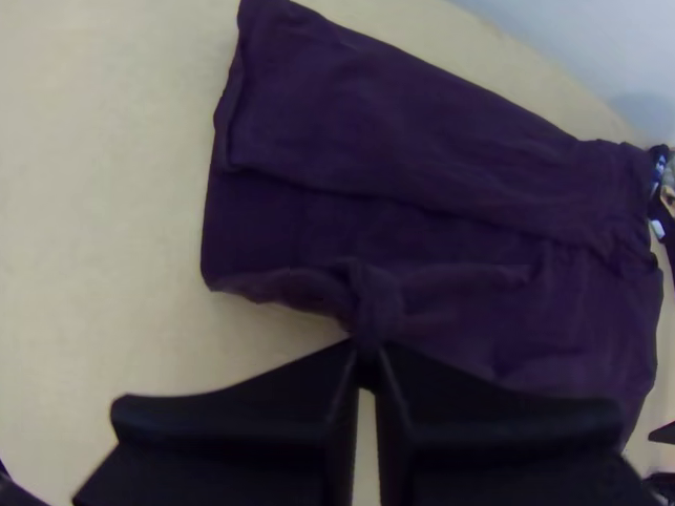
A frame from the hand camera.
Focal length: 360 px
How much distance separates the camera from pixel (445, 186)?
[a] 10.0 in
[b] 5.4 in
a

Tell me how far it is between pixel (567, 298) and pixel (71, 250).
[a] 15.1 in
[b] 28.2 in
a

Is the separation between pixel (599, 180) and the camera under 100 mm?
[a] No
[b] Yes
a

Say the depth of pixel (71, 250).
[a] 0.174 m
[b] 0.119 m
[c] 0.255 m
a

